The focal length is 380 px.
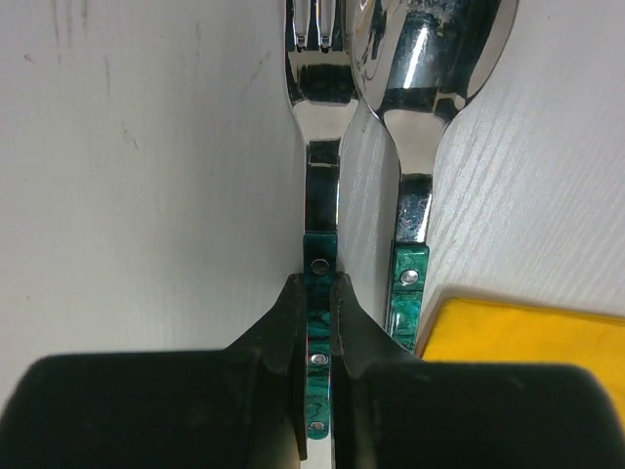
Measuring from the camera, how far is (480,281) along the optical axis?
0.147 meters

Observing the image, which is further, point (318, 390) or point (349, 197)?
point (349, 197)

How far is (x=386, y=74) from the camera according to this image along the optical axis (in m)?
0.103

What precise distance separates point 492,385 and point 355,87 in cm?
9.5

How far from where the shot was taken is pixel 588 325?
15.3 centimetres

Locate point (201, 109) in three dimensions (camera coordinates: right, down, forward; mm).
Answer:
(-36, -39, 119)

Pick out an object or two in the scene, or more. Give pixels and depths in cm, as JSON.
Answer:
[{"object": "spoon", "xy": [430, 59], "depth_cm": 10.0}, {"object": "fork", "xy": [320, 186], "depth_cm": 12.4}]

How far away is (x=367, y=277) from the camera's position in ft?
0.483

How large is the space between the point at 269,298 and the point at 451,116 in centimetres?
9.4

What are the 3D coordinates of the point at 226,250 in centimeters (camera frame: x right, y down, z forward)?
(-3.4, 0.6, 14.3)

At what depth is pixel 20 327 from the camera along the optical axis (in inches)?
6.44

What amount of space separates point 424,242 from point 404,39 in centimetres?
6.5

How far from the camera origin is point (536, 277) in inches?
5.76

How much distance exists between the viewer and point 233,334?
0.533 feet

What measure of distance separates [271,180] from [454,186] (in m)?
0.062

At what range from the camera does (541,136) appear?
12.1 centimetres

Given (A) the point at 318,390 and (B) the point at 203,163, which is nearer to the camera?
(A) the point at 318,390
